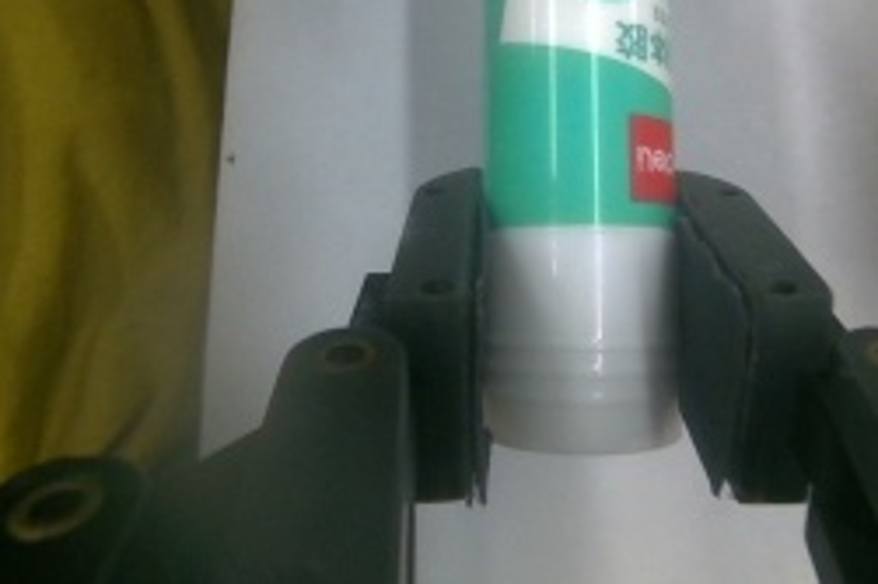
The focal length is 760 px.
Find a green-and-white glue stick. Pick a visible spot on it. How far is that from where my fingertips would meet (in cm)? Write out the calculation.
Where the fingertips would meet: pixel (566, 228), depth ≈ 11.2 cm
Green-and-white glue stick: pixel (582, 176), depth ≈ 7.5 cm
Ahead = object depth - fingertip depth = 7.5 - 11.2 = -3.7 cm
Right of the fingertips ≈ -0.1 cm
Down from the fingertips ≈ -0.7 cm
Distance = √(ahead² + right² + down²) = √((-3.7)² + (-0.1)² + (-0.7)²) = 3.8 cm
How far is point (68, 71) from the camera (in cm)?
22.7
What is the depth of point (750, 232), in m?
0.08
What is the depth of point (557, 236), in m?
0.07
